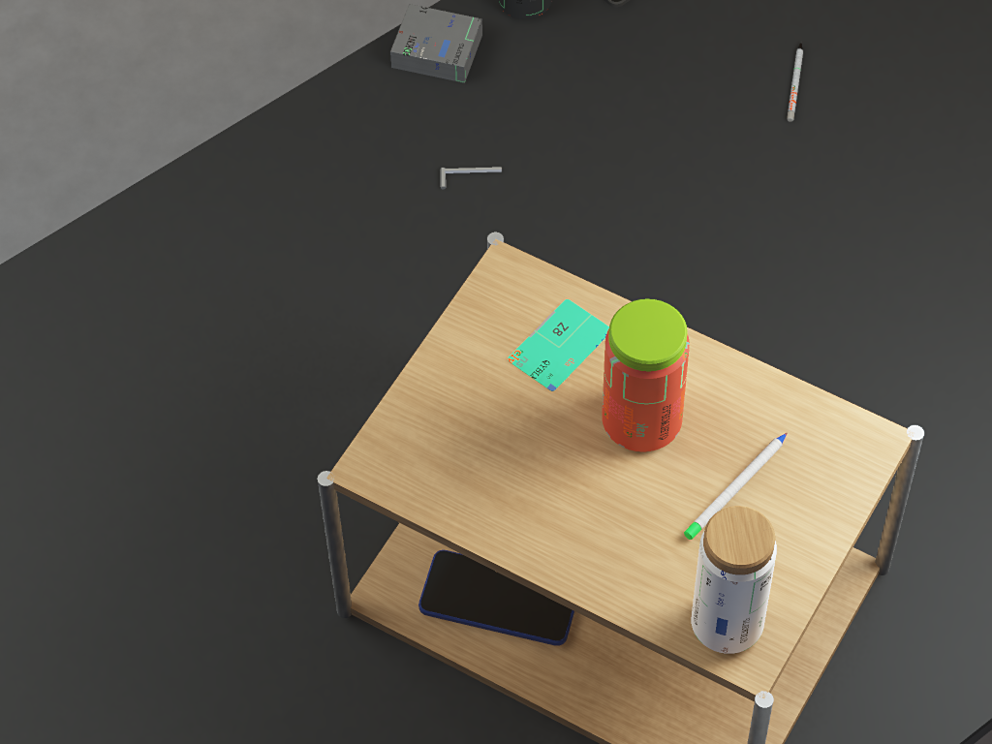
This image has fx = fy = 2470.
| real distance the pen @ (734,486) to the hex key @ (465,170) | 0.64 metres. |
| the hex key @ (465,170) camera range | 2.63 metres. |
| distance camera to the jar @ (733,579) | 1.93 metres. |
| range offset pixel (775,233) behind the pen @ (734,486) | 0.46 metres. |
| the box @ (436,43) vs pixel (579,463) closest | Pixel (579,463). |
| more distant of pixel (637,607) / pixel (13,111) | Pixel (13,111). |
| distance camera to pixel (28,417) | 2.48 metres. |
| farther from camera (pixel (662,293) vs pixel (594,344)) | Pixel (662,293). |
